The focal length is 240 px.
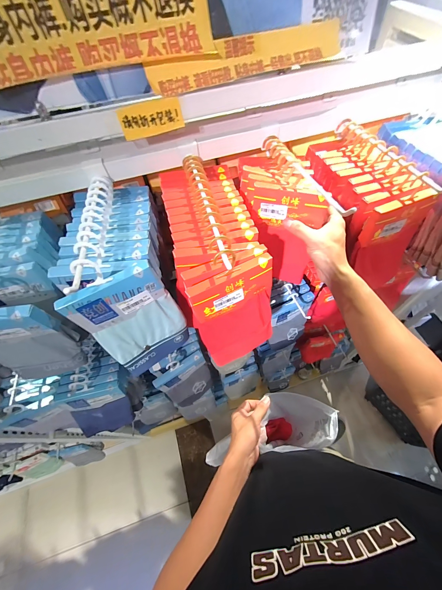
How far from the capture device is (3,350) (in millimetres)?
386

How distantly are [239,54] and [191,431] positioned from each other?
1644 mm

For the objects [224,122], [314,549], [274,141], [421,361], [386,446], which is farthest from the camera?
[386,446]

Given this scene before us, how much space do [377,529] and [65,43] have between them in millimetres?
647

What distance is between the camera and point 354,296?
367mm

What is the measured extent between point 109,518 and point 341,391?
1.520 meters

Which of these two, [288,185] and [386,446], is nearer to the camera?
[288,185]

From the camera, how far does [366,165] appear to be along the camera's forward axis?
41.5cm

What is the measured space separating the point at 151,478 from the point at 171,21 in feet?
5.881

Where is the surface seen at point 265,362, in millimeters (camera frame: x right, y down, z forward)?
(165, 244, 849)

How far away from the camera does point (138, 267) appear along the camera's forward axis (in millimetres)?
318

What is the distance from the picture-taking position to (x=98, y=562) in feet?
4.158

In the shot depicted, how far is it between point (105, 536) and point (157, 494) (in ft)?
1.046

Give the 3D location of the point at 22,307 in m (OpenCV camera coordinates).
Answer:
(-0.243, 0.018, 0.317)

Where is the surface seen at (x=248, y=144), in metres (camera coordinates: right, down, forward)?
(0.051, -0.260, 0.436)

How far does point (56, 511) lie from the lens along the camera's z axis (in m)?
1.387

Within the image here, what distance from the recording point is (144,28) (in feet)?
1.114

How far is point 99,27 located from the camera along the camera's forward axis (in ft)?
1.087

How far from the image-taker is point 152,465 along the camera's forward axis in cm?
141.3

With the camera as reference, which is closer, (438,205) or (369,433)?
(438,205)

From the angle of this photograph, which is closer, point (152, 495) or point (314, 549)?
point (314, 549)

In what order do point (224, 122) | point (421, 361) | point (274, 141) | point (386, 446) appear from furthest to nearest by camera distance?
point (386, 446) > point (224, 122) > point (274, 141) > point (421, 361)

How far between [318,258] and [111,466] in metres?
1.686
